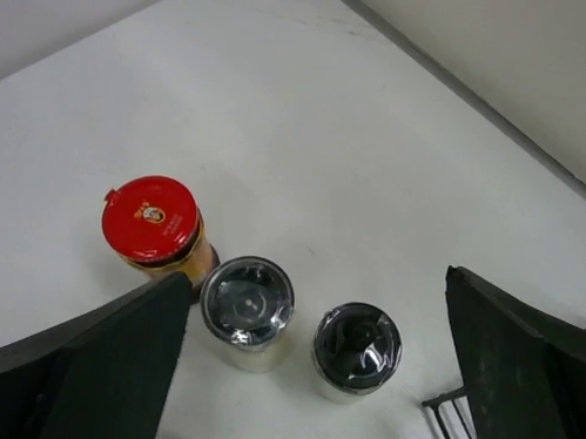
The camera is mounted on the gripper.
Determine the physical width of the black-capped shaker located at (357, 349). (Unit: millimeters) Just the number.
60
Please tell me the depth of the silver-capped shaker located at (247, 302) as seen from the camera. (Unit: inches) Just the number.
12.0
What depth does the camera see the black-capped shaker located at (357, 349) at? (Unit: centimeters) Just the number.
31.7
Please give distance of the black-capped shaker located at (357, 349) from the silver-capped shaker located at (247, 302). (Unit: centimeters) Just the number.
8.2
